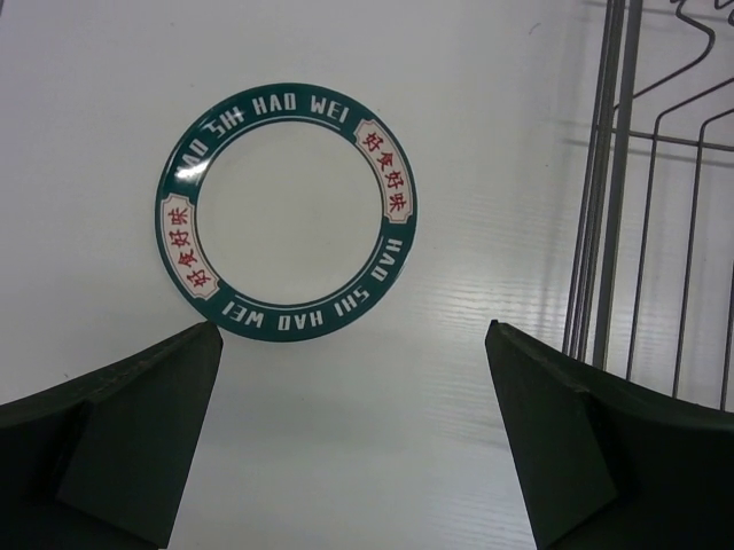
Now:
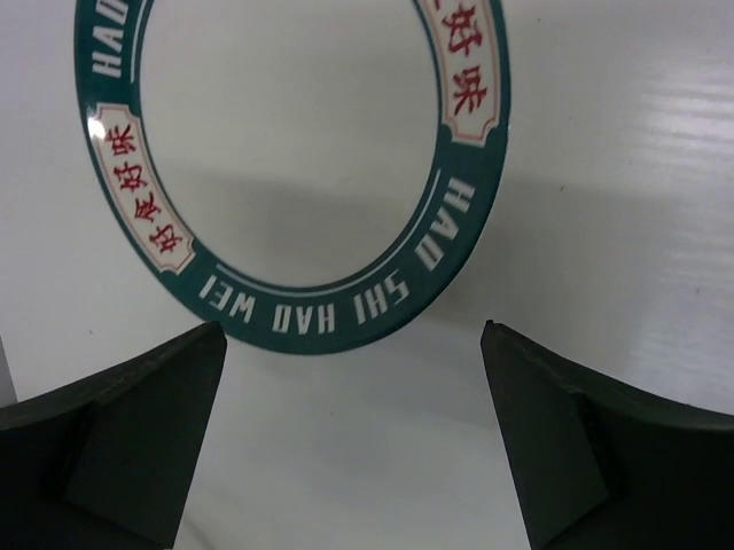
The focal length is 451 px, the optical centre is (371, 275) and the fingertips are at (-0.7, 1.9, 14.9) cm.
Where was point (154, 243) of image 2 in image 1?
[189, 280]
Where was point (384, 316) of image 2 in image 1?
[355, 309]
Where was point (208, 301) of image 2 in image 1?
[228, 316]
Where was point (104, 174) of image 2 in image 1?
[163, 234]
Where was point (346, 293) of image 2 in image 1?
[329, 303]
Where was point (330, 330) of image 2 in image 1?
[320, 324]
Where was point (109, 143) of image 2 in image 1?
[170, 216]
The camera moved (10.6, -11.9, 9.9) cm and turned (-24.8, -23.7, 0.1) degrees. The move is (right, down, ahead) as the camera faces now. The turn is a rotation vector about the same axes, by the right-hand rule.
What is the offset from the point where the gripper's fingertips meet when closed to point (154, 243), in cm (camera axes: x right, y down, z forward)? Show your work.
In image 1: (189, 280)
Lens distortion: small
Corrected for the turn = (189, 280) rotated by (24.8, 23.7, -0.1) degrees = (380, 78)
Shift in x = 380 - 154 = 226 px
Pixels from centre = 380 - 371 = 9 px
Depth = (focal length * move right - pixels from centre * move ahead) / shift = (451 * 10.6 - 9 * 9.9) / 226 = (4780.6 - 89.1) / 226 = 4691.5 / 226 = 20.8 cm
Right of the camera = (x - centre x) * depth / focal length = (154 - 371) * 20.8 / 451 = -10.0 cm
Down from the camera = (y - centre y) * depth / focal length = (243 - 275) * 20.8 / 451 = -1.5 cm
Offset = (right, down, depth) - fingertips = (-10.0, -1.5, 20.8) - (-0.7, 1.9, 14.9) = (-9.3, -3.4, 5.9) cm
Would closing now pinch that exact spot? no
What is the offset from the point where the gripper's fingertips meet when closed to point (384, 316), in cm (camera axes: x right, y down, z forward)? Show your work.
In image 1: (355, 309)
Lens distortion: small
Corrected for the turn = (355, 309) rotated by (24.8, 23.7, -0.1) degrees = (559, 98)
Shift in y = 98 - 316 = -218 px
Pixels from centre = 98 - 275 = -177 px
Depth = (focal length * move down - pixels from centre * move ahead) / shift = (451 * (-11.9) - (-177) * 9.9) / (-218) = (-5366.9 - (-1752.3)) / (-218) = -3614.6 / (-218) = 16.6 cm
Right of the camera = (x - centre x) * depth / focal length = (384 - 371) * 16.6 / 451 = 0.5 cm
Down from the camera = (y - centre y) * depth / focal length = (316 - 275) * 16.6 / 451 = 1.5 cm
Offset = (right, down, depth) - fingertips = (0.5, 1.5, 16.6) - (-0.7, 1.9, 14.9) = (1.2, -0.4, 1.7) cm
Would closing now pinch that exact spot? maybe
